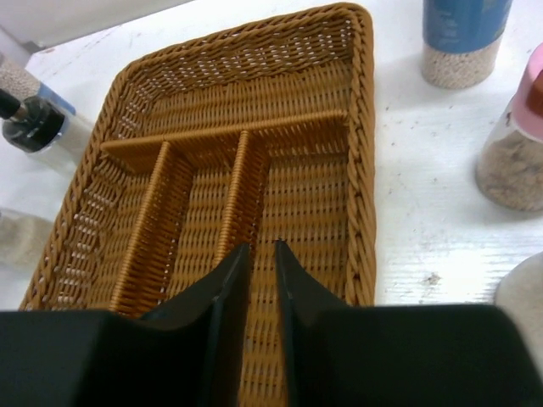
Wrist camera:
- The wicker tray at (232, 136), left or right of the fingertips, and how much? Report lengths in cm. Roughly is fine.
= 3 to the left
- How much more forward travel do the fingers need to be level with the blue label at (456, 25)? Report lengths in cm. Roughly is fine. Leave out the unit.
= 17
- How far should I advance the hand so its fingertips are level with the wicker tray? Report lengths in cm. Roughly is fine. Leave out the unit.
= 15
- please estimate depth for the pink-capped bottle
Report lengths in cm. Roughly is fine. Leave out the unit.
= 21
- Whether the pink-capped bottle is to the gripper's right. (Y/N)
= Y
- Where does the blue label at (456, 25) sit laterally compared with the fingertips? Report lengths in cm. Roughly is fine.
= 14 to the right
